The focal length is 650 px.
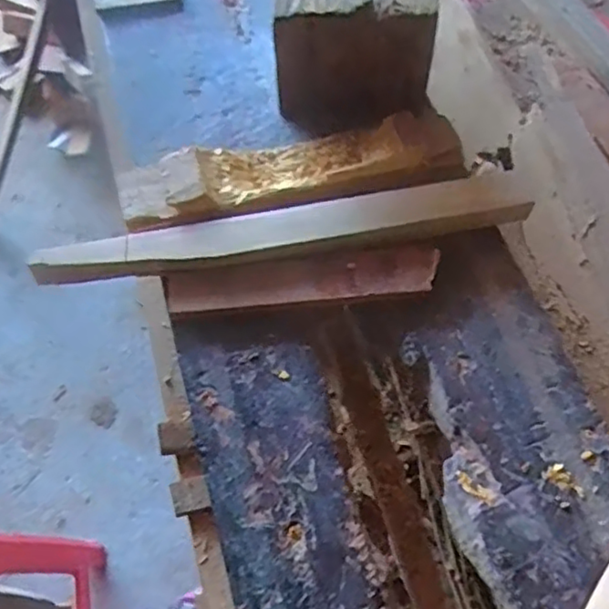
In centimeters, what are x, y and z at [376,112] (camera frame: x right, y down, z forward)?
(8.9, -24.0, 80.6)

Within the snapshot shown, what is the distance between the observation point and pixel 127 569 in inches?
48.19

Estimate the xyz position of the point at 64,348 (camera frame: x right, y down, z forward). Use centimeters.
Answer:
(-53.7, 9.9, 144.3)

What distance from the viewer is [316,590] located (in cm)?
57.4

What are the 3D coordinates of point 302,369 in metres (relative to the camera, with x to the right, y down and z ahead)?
(-0.002, 0.068, 0.673)

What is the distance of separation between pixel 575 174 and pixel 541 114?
134mm

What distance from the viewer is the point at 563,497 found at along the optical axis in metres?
0.61

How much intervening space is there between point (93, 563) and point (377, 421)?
2.261 ft

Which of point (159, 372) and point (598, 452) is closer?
point (598, 452)

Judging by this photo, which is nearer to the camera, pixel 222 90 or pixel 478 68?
pixel 222 90

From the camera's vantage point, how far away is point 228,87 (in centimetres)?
85.8

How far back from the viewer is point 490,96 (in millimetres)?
1186

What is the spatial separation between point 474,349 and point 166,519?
0.82 m

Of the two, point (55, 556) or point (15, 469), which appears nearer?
point (55, 556)

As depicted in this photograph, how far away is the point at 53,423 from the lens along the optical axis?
134.3cm

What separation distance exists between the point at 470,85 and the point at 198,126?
61.8 cm

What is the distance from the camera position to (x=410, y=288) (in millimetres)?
700

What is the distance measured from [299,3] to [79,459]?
98.8 cm

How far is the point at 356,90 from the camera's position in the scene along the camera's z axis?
791 mm

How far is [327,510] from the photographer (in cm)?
60.5

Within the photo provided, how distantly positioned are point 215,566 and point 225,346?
0.22 metres

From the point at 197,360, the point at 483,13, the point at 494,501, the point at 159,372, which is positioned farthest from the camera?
the point at 483,13

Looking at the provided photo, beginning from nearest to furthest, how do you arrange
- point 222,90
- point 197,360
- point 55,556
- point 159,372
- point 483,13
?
point 197,360 < point 159,372 < point 222,90 < point 55,556 < point 483,13
